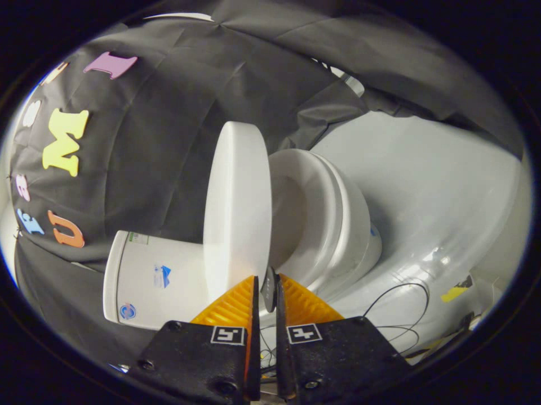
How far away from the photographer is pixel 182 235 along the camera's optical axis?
1146mm

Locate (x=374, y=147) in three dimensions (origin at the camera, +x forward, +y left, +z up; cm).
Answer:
(61.4, -42.1, 25.8)

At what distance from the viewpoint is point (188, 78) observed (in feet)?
1.938

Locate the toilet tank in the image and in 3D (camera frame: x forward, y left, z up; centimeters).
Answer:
(150,281), at (37.4, 33.1, -25.2)

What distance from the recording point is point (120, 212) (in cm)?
79.7

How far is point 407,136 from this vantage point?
483mm

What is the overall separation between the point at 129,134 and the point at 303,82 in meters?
0.897

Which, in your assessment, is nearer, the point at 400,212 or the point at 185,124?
the point at 400,212

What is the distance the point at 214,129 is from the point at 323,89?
610 mm

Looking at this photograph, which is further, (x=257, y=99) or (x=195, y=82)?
(x=257, y=99)

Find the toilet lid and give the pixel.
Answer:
[237,205]

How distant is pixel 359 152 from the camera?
0.675 m

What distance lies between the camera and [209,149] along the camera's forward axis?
2.952ft

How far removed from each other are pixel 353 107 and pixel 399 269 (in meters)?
0.816

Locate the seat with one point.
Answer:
(319, 216)

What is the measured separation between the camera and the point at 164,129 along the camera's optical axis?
70.9 cm

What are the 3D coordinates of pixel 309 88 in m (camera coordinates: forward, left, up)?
(0.716, -0.197, 0.653)

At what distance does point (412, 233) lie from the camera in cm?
42.1

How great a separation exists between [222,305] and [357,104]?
0.967 metres

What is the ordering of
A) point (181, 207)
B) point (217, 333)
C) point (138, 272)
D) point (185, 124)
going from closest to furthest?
point (217, 333), point (138, 272), point (185, 124), point (181, 207)
